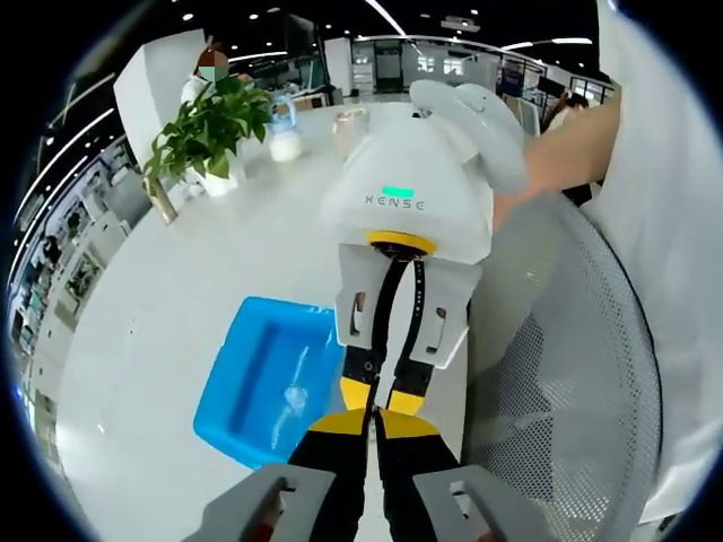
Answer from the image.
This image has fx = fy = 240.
Between the point at (257, 324) and the point at (302, 150), which is further from where the shot was taken? Answer: The point at (302, 150).
Roughly how far is the point at (418, 347) from the point at (349, 416) in the actual scene? Answer: Approximately 5.9 cm.
distance from camera to the point at (541, 254)? Answer: Approximately 22.3 cm.
